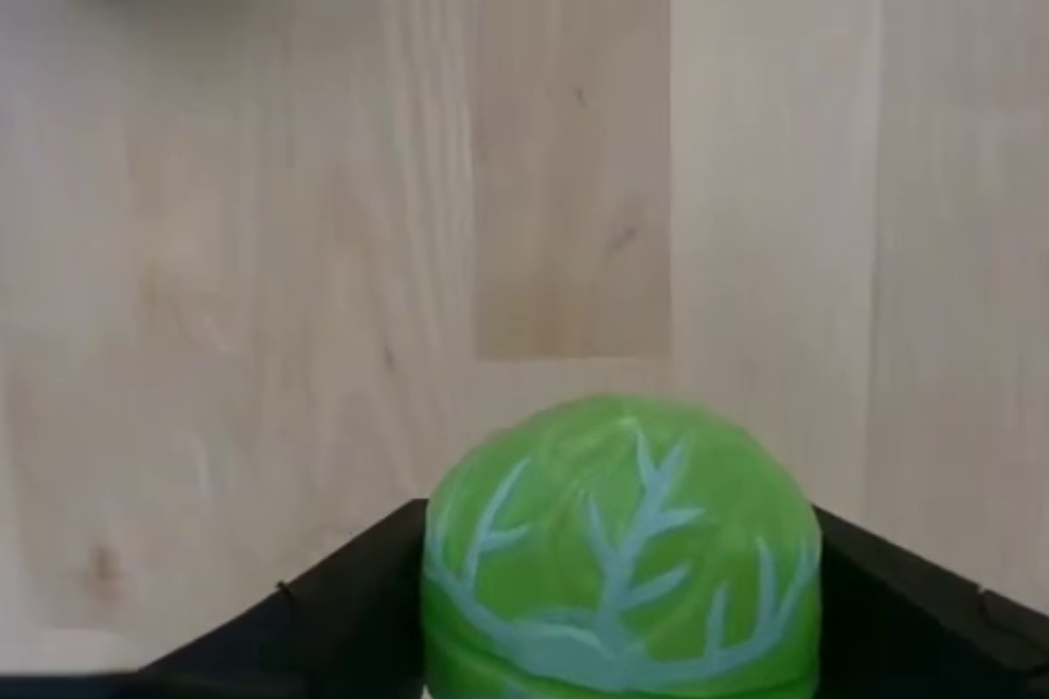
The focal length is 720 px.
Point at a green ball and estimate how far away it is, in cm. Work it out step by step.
Position in the image: (620, 584)
Edges: (422, 597), (820, 597)
Size in the image = 820 − 422 = 398 px
Actual size ≈ 4.5 cm
Depth = focal length × actual size ÷ size in the image = 720 × 4.5 ÷ 398 = 8.1 cm
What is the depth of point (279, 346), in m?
0.193
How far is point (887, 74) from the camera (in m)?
0.162
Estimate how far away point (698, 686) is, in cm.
7.4
